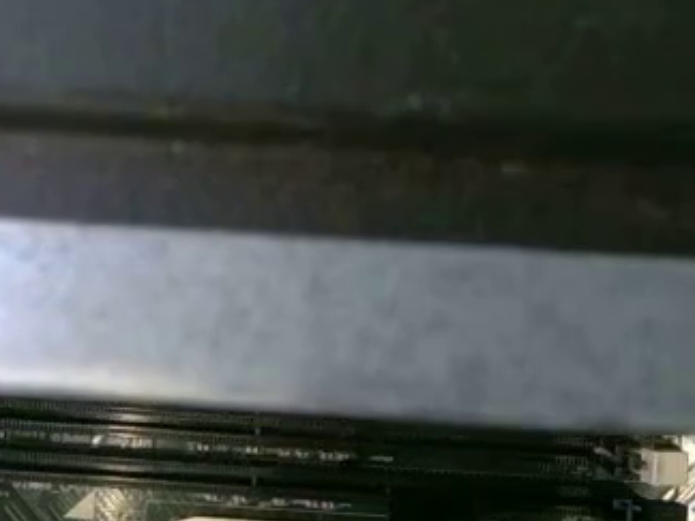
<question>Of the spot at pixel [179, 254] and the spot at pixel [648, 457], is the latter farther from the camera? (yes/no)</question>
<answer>Yes.</answer>
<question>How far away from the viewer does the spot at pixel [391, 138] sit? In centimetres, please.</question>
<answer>About 3.2 cm.</answer>
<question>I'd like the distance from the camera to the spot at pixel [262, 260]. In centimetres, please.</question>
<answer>About 3.3 cm.</answer>
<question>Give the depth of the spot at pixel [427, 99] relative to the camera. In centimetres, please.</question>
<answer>About 3.1 cm.</answer>
